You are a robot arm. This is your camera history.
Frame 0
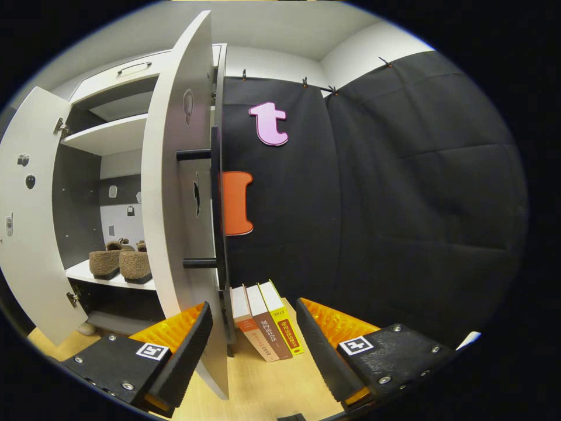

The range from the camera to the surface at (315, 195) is 0.944m.
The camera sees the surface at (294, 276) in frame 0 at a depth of 0.911m.
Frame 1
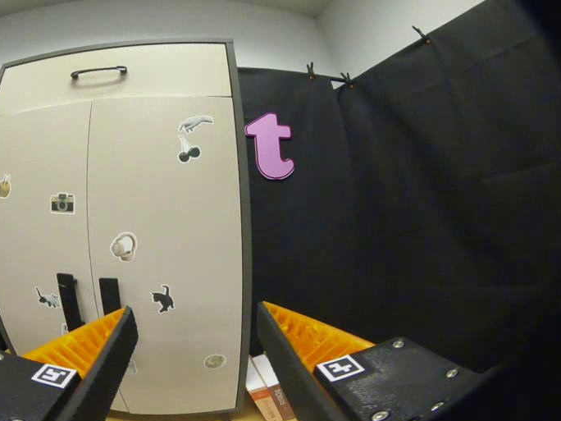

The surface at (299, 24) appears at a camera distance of 1.989m.
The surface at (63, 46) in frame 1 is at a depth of 1.025m.
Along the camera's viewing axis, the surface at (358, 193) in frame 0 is 0.958m out.
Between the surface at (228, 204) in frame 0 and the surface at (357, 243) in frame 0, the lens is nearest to the surface at (228, 204) in frame 0.
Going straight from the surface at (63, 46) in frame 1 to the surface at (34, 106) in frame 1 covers 1.681m.
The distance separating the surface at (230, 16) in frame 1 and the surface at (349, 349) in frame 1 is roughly 2.556m.
